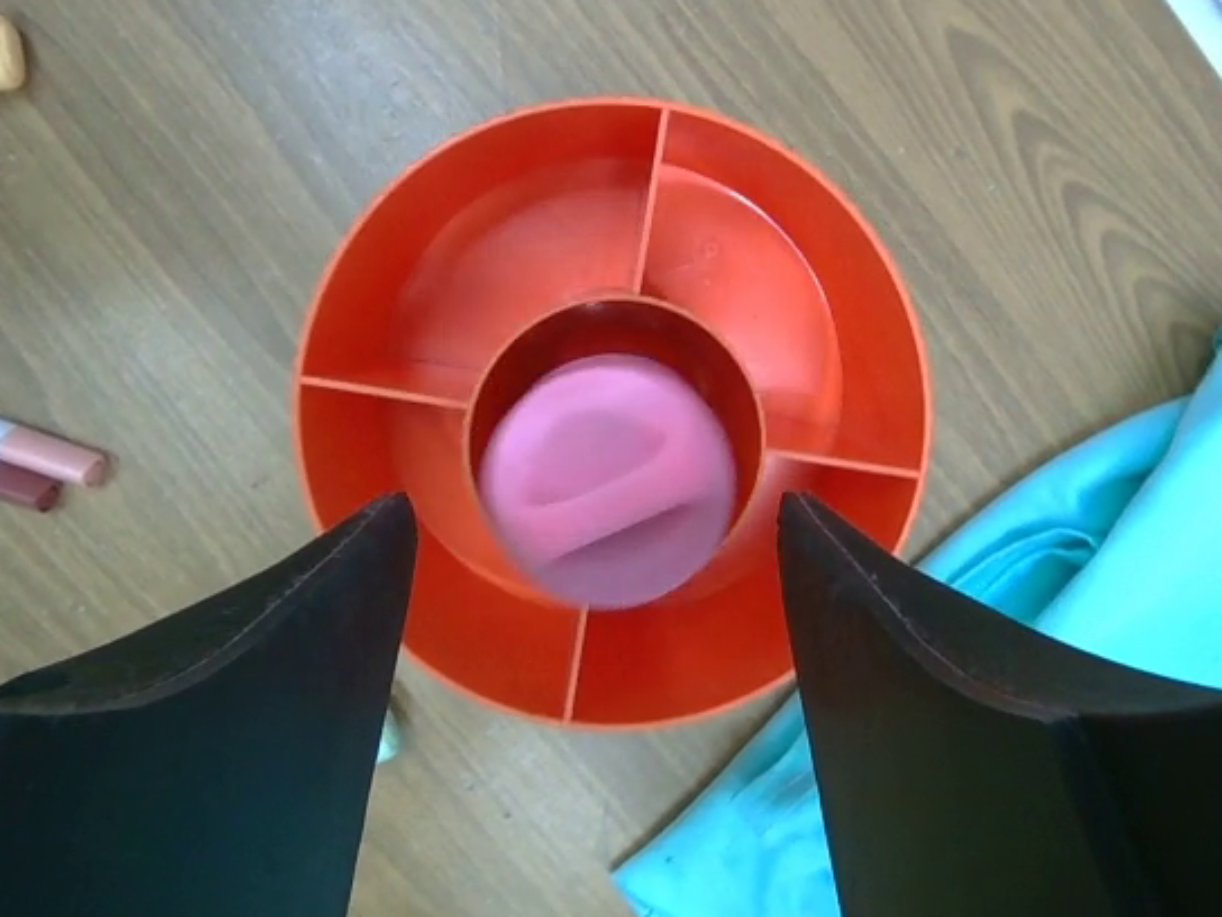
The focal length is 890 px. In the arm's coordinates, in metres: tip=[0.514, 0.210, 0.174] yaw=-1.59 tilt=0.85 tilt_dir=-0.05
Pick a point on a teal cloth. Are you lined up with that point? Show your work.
Teal cloth: at (1173, 545)
Where the gripper would land if lowered vertically: (592, 514)
Offset right in the image ≈ 0.181 m
Offset up in the image ≈ -0.031 m
Image right, in the arm's axes = (cos(yaw), sin(yaw)) = (cos(-1.59), sin(-1.59)) = (-0.019, -1.000)
Image up, in the arm's axes = (-sin(yaw), cos(yaw)) = (1.000, -0.019)
Move = offset right · image right + offset up · image up = 0.181 · (-0.019, -1.000) + (-0.031) · (1.000, -0.019) = (-0.034, -0.180) m
Goal = tip + move = (0.514, 0.210) + (-0.034, -0.180) = (0.480, 0.030) m
Distance to move = √((-0.034)² + (-0.180)²) = 0.183 m
Lined up (within 0.02 m)? 0.183 ≥ 0.02, so no
